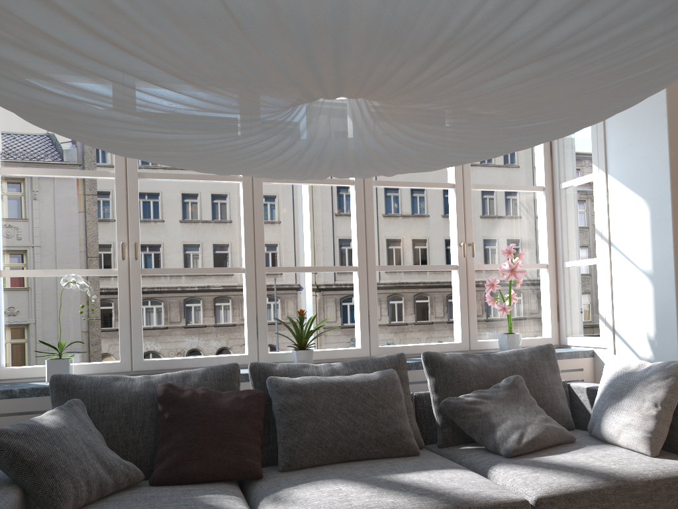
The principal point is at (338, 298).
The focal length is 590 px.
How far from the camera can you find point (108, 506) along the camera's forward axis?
211 cm

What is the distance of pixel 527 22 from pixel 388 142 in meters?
0.50

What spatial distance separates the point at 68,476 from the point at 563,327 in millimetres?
3145

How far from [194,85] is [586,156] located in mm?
58403

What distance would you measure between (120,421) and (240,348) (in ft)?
181

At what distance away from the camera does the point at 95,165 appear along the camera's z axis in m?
55.6

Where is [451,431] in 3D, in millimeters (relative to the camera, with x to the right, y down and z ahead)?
(558, 662, 2911)

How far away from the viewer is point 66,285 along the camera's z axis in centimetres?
294

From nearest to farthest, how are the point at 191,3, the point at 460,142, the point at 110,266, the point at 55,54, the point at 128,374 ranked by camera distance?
the point at 191,3
the point at 55,54
the point at 460,142
the point at 128,374
the point at 110,266

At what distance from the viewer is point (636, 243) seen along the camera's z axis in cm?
335

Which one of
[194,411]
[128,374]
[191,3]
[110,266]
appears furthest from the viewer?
[110,266]

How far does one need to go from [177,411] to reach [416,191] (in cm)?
5226

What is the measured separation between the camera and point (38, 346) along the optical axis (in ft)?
179

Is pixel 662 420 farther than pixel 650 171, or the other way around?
pixel 650 171

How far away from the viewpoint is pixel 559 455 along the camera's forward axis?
2.59 m

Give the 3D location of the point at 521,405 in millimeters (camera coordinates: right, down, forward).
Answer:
(898, 528, 2882)

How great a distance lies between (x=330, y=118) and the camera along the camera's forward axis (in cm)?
118

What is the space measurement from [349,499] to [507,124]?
1.51 meters

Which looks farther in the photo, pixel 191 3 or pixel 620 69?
pixel 620 69

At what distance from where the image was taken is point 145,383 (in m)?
2.62

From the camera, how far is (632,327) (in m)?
3.40

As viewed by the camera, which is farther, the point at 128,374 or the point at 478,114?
the point at 128,374

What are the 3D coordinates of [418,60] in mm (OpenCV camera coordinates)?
(106, -320, 788)
